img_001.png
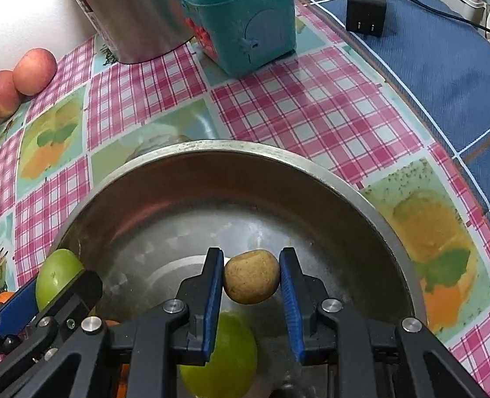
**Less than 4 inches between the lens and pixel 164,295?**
No

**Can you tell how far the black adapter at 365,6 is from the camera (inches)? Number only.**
6.9

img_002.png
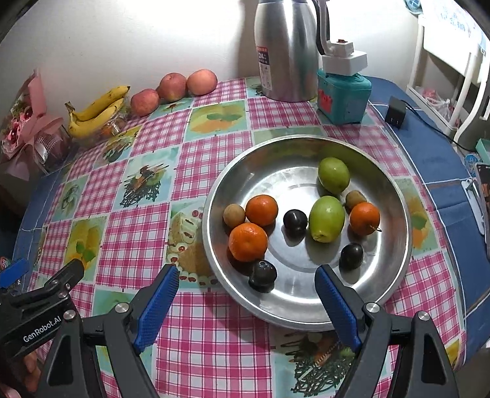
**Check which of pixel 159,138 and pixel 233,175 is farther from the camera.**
pixel 159,138

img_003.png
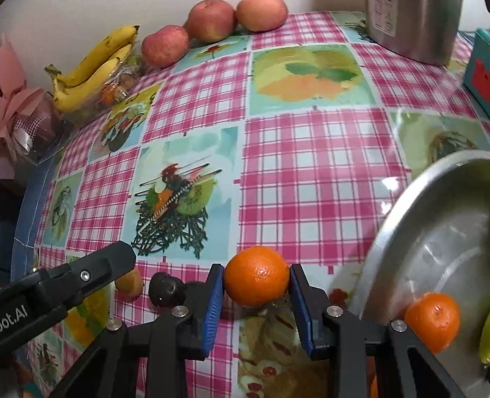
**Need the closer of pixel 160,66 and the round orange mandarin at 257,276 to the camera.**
round orange mandarin at 257,276

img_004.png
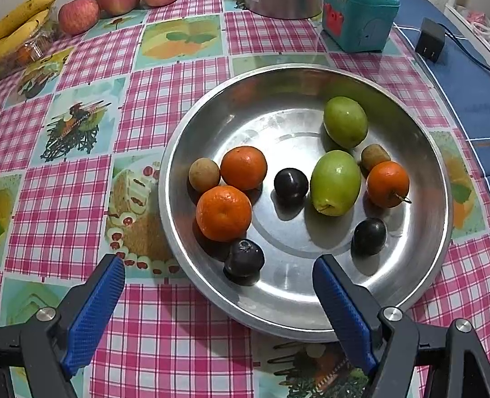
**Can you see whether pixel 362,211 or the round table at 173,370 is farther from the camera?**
pixel 362,211

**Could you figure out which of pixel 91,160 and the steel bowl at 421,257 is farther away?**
pixel 91,160

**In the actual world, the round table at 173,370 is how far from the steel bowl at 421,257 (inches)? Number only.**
7.8

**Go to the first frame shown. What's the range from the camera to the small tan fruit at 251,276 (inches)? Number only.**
4.3

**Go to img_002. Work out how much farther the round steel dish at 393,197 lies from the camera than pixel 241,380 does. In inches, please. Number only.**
2.5

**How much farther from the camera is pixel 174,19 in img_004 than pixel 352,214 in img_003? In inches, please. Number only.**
8.6

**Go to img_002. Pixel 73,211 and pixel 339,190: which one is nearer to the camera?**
pixel 339,190

